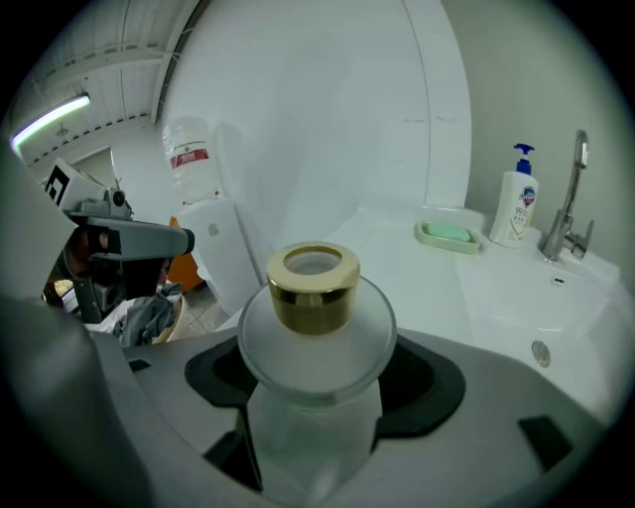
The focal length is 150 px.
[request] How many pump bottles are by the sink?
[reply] Just one.
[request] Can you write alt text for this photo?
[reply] A wrist or gripper camera view of a frosted jar with a gold-coloured ring on top, beside a white sink with a faucet, soap and a pump bottle.
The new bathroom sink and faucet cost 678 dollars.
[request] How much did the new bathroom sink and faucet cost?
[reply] The new bathroom sink and faucet cost 678 dollars.
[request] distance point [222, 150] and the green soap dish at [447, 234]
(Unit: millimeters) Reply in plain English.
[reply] Around 980 millimeters, point to point.
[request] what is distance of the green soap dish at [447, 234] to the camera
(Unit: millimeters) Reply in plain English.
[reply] Its depth is about 217 millimeters.
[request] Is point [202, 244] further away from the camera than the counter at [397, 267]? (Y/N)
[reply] Y
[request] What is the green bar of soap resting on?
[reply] The green bar of soap is resting in a soap dish.
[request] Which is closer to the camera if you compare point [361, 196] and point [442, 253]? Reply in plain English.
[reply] Should be point [442, 253].
